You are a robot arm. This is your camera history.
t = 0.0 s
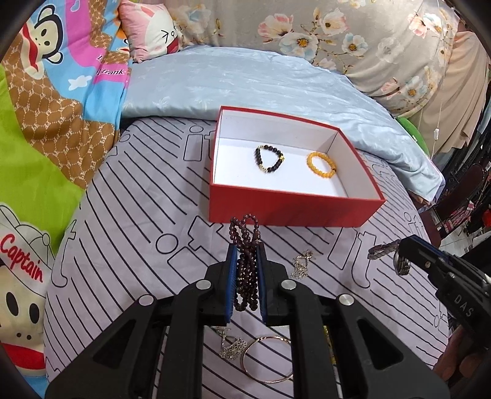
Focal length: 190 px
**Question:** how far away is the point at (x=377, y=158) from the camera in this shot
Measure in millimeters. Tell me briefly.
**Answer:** 434 millimeters from the camera.

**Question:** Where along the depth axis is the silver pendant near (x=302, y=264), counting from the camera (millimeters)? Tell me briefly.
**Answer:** About 207 millimeters.

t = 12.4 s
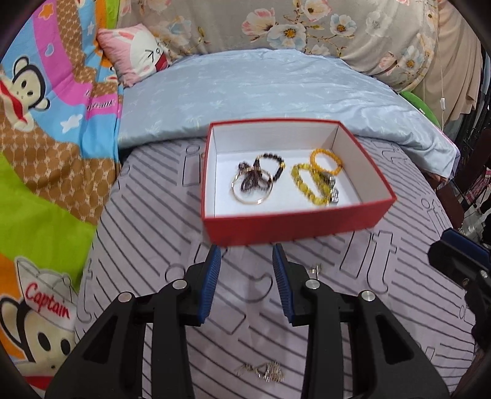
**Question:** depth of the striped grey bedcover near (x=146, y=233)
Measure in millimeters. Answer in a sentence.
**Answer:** That's 228 millimeters.

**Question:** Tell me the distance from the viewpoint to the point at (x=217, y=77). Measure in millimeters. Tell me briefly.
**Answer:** Around 541 millimeters.

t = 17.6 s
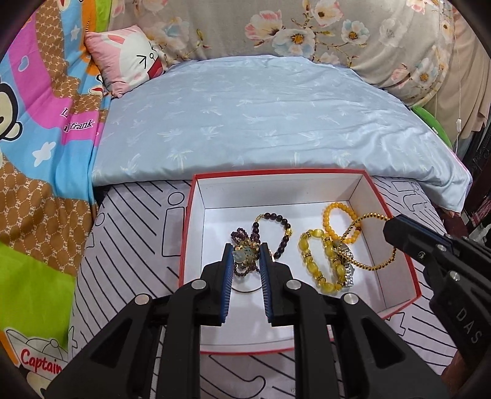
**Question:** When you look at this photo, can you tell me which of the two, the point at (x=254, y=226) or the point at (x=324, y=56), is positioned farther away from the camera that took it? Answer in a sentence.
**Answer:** The point at (x=324, y=56) lies farther out.

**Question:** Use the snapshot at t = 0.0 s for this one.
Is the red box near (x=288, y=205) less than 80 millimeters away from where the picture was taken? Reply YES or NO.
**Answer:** NO

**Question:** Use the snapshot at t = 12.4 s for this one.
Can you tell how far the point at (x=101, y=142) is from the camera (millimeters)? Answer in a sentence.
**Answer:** That's 307 millimeters.

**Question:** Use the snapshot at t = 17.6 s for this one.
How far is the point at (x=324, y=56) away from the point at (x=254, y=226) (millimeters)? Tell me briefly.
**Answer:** Straight line: 1031 millimeters.

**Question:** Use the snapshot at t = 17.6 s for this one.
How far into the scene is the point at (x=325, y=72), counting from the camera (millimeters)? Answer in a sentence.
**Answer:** It's 678 millimeters away.

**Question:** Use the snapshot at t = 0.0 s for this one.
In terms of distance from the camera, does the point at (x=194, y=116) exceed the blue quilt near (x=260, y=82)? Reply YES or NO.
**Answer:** NO

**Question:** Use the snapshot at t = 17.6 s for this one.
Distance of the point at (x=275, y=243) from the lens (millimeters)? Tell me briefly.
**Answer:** About 226 millimeters.

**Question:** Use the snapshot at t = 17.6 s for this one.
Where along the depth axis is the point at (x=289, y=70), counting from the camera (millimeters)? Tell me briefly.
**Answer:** Depth: 668 millimeters.

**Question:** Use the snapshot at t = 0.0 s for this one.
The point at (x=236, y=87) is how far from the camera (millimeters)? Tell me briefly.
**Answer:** Approximately 422 millimeters.

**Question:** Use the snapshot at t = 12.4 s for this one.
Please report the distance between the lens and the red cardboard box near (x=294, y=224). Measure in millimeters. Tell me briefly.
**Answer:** About 188 millimeters.

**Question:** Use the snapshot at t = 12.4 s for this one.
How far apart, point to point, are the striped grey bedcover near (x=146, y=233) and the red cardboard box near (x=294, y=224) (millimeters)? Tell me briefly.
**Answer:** About 189 millimeters apart.

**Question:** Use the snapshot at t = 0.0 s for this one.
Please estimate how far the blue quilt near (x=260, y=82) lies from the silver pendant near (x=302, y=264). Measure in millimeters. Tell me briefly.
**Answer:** ~514 millimeters

